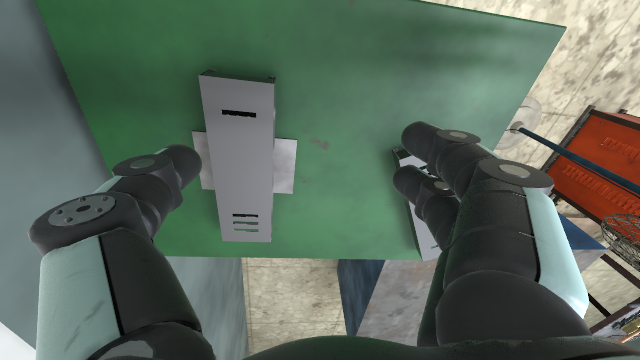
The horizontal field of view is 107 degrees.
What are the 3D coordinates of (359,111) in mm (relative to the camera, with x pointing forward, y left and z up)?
(369, -61, 106)

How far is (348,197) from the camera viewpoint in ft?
1.527

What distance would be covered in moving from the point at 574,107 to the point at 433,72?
180.9cm

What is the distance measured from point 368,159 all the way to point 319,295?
2.353 meters

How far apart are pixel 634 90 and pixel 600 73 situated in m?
0.310

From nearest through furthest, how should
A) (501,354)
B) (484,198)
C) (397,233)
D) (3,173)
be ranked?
(501,354) < (484,198) < (3,173) < (397,233)

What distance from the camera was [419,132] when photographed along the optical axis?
137 millimetres

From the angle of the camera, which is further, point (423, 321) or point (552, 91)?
point (552, 91)

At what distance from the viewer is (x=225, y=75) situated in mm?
299

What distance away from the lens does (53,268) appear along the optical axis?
0.062 meters

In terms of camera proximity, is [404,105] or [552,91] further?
[552,91]

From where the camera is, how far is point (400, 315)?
1.413 m

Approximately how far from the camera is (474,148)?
10.6 centimetres

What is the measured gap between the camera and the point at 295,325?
2753mm

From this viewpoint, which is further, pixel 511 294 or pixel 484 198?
pixel 484 198

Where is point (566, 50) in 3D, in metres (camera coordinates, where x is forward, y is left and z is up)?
(1.266, -1.310, 0.688)

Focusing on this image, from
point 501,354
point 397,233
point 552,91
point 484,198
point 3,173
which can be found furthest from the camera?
point 552,91

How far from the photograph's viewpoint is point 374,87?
350 mm

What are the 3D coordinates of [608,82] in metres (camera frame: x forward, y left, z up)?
(1.386, -1.679, 0.567)

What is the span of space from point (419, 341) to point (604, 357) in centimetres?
5.1

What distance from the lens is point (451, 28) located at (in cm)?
31.4

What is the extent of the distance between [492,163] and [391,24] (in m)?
0.290

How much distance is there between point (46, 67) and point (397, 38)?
1.573ft
